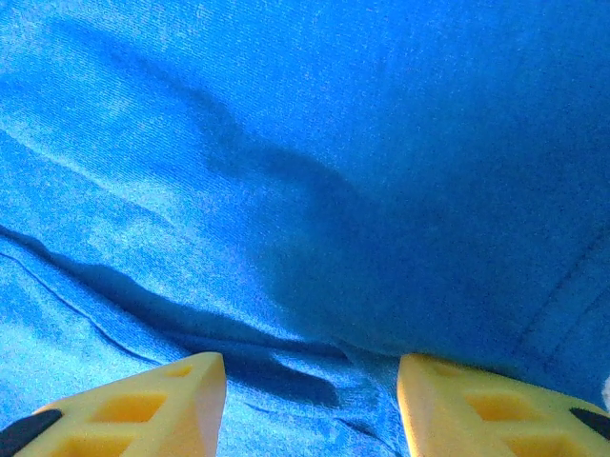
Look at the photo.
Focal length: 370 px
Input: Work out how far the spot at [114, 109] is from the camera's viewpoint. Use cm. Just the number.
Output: 10.5
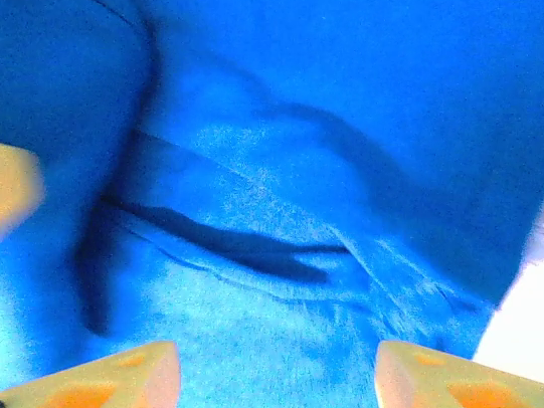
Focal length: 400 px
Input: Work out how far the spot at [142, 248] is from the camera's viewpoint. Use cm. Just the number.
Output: 18.4
